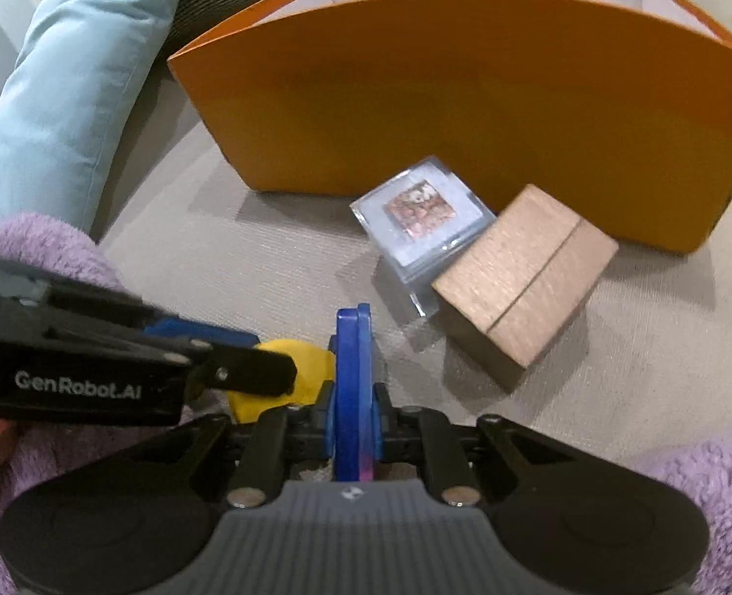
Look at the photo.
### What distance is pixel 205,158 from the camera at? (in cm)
31.8 cm

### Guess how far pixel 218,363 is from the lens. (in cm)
11.6 cm

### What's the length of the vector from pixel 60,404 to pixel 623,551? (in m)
0.124 m

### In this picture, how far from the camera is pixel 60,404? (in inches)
2.7 in

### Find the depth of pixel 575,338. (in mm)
141 mm

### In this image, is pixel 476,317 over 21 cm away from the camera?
no

